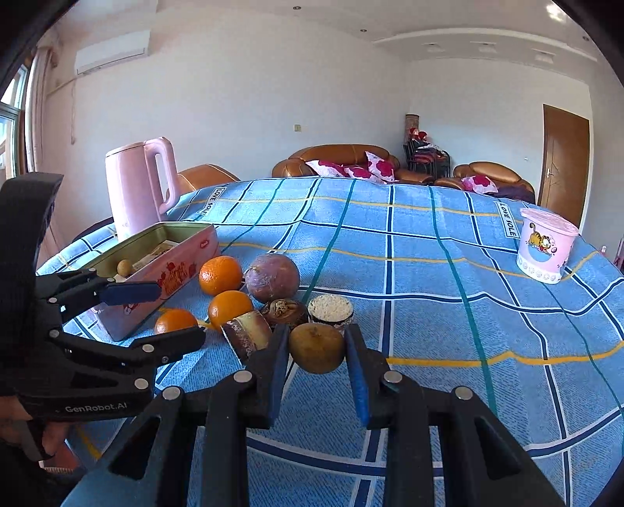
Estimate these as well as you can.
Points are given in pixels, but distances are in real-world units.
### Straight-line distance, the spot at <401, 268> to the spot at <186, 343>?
230 mm.

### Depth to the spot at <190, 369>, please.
151 mm.

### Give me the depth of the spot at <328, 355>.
103 mm.

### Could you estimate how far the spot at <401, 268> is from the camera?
264 mm.

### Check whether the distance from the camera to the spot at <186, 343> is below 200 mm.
Yes.

